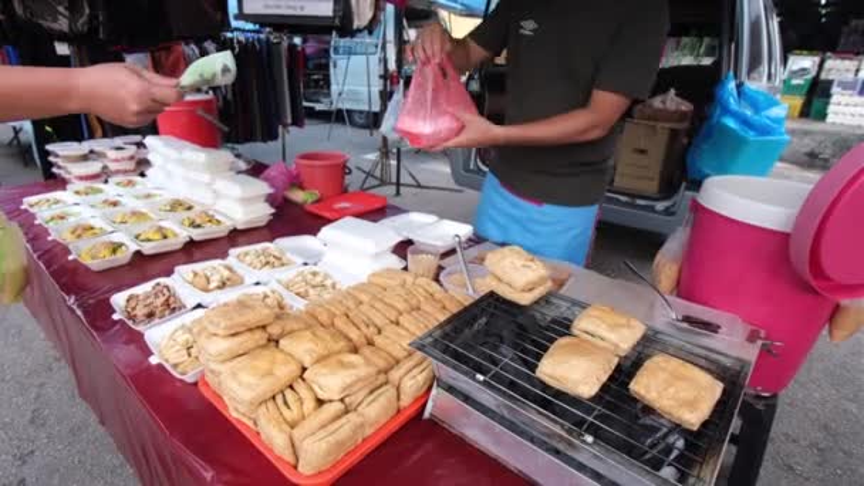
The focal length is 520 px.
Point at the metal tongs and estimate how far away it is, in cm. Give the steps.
Location: (672, 310)
Endpoints: (624, 265), (719, 333)
Size in the image = √((719 - 624)² + (333 - 265)²) = 117 px
Real size ≈ 18.9 cm
Distance from the camera = focal length · real size / size in the image = 520 · 18.9 / 117 = 84.0 cm
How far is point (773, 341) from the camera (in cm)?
84.0
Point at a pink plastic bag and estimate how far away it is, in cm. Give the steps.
Location: (434, 105)
Endpoints: (418, 147), (449, 61)
Size in the image = √((449 - 418)² + (147 - 61)²) = 91 px
Real size ≈ 20.2 cm
Distance from the camera = focal length · real size / size in the image = 520 · 20.2 / 91 = 115.4 cm
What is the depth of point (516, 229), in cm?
147.0
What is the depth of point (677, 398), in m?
0.662
